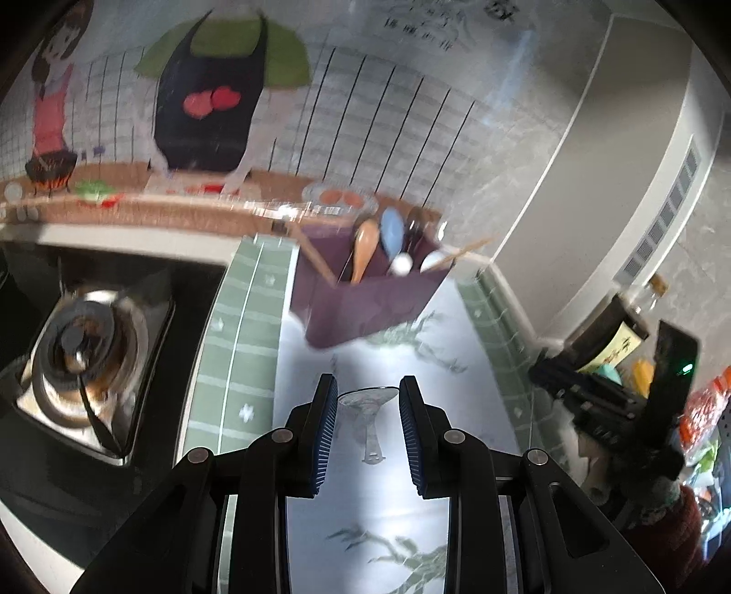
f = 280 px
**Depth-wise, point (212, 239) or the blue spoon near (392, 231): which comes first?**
the blue spoon near (392, 231)

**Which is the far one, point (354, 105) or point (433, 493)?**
point (354, 105)

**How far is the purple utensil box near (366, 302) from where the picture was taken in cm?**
29.0 cm

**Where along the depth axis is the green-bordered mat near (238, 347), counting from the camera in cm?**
27.7 cm

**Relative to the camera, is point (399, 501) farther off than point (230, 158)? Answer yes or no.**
no

